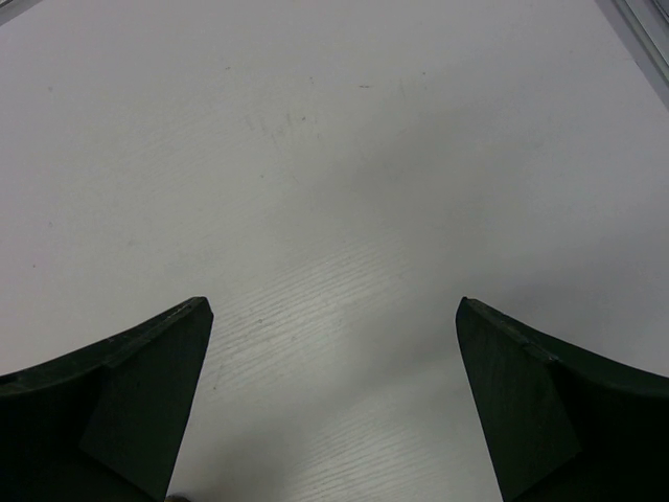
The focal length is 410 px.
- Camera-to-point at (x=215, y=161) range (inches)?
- 13.5 inches
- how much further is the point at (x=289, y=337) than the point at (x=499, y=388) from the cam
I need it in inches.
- 8.2 inches
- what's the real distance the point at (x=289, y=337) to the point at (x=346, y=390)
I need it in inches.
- 2.3 inches
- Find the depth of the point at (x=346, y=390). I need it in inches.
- 11.9 inches
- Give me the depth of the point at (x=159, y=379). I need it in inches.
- 4.4 inches
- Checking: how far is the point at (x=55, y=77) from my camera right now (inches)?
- 15.1 inches
